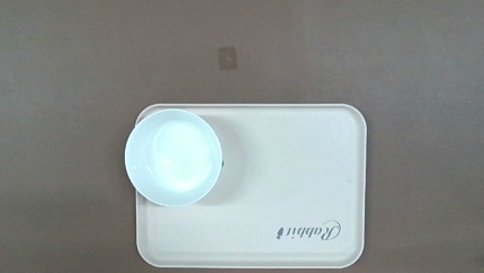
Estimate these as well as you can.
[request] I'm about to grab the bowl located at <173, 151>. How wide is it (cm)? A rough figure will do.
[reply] The real width of the bowl located at <173, 151> is roughly 12 cm.
